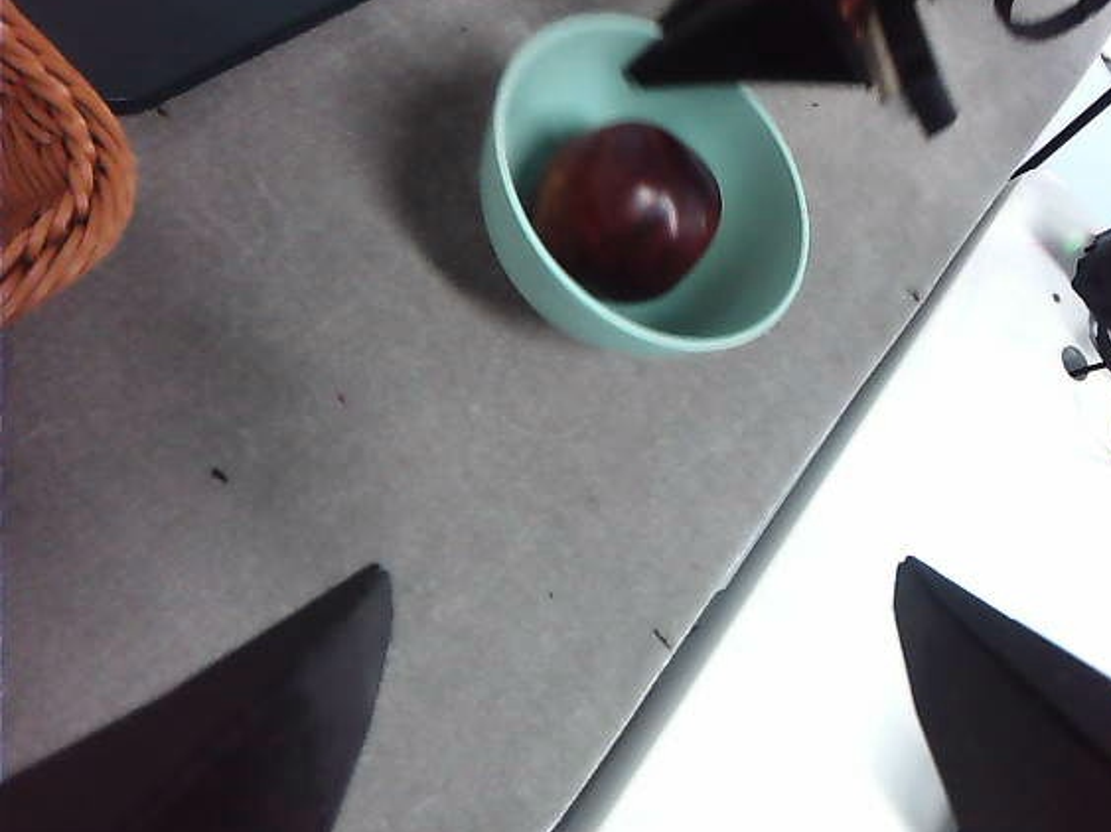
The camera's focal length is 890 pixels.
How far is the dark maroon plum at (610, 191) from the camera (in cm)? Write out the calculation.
Real span ≈ 6.0 cm
Edges: (565, 146), (688, 269)
Apparent span = √((688 - 565)² + (269 - 146)²) = 174 px
Distance from the camera = focal length × real span / apparent span = 890 × 6.0 / 174 = 30.7 cm
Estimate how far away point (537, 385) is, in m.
0.33
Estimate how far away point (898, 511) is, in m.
0.40
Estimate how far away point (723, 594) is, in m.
0.35
